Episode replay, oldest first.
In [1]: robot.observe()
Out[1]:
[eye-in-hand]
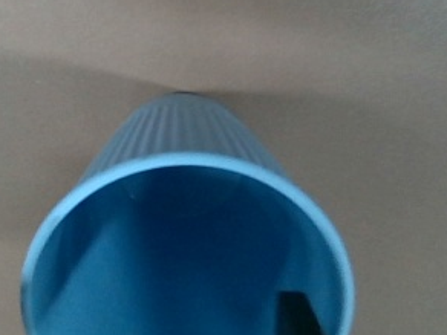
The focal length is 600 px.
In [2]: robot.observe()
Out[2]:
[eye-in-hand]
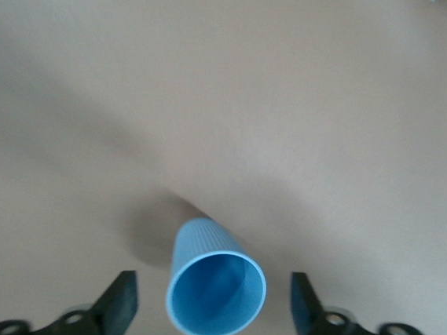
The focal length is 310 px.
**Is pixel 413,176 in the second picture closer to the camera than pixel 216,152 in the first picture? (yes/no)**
no

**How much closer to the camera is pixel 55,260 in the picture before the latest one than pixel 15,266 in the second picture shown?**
13 centimeters

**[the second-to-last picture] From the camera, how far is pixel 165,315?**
roughly 19 centimeters

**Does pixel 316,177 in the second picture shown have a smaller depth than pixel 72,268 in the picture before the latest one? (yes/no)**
no

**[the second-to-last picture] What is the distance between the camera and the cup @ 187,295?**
roughly 20 centimeters

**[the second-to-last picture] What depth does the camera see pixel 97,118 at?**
roughly 23 centimeters

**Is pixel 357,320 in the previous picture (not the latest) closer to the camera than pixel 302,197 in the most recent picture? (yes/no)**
yes

